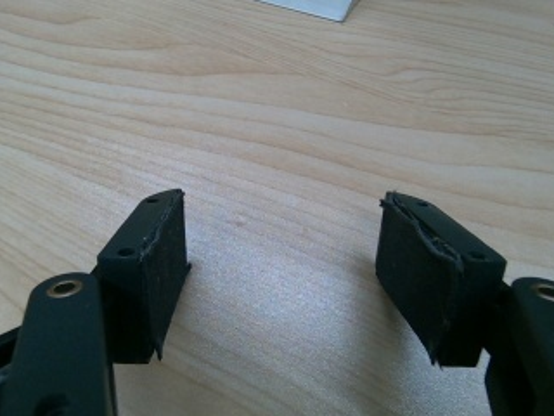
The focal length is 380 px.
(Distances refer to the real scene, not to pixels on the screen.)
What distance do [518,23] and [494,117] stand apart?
0.260ft

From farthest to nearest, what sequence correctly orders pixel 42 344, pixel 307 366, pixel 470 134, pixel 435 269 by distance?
pixel 470 134, pixel 307 366, pixel 435 269, pixel 42 344

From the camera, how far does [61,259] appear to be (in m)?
0.104

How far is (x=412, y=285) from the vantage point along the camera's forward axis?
7.9 centimetres

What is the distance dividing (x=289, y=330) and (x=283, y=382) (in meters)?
0.013

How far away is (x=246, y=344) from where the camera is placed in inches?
3.72

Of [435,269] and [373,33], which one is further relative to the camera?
[373,33]

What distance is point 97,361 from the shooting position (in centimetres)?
4.9

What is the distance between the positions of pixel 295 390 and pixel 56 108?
0.132 metres

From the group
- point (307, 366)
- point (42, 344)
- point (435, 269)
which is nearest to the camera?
point (42, 344)

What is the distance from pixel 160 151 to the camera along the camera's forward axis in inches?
5.13

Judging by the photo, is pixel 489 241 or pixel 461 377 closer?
pixel 461 377

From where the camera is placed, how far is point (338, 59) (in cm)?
16.8

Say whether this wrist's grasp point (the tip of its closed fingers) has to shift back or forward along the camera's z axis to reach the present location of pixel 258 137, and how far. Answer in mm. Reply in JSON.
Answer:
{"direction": "forward", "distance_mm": 24}

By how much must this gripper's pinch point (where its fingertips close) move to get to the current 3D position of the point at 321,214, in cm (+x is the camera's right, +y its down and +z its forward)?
(1.2, -0.5, 0.7)

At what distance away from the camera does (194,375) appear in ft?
0.293

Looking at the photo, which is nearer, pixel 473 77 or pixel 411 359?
pixel 411 359

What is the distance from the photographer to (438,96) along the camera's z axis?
0.157 meters

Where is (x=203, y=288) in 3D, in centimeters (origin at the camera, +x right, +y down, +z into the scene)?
(-2.0, 2.2, 10.2)

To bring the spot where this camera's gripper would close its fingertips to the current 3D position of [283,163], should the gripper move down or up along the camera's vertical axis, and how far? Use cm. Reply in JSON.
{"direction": "up", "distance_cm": 2.2}

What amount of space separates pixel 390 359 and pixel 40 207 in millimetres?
111

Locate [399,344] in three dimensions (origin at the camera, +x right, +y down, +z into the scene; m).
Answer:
(0.031, 0.035, 0.098)

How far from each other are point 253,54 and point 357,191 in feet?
0.275

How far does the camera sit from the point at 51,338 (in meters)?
0.052

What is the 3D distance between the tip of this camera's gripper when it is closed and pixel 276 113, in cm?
5.4

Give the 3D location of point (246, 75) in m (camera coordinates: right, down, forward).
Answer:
(-0.013, -0.056, 0.158)

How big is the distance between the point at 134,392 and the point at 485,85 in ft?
0.563
